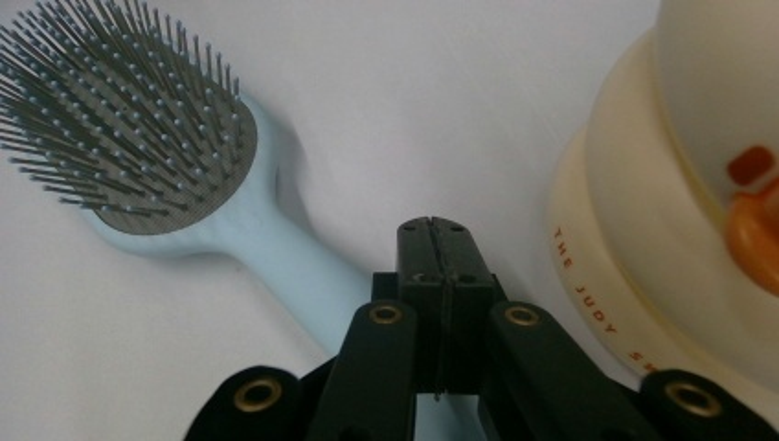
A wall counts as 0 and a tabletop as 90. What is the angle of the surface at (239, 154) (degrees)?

67

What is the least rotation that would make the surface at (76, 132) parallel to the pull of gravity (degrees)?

69

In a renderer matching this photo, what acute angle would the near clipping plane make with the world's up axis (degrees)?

65

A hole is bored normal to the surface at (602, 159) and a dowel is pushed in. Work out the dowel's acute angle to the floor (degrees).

4

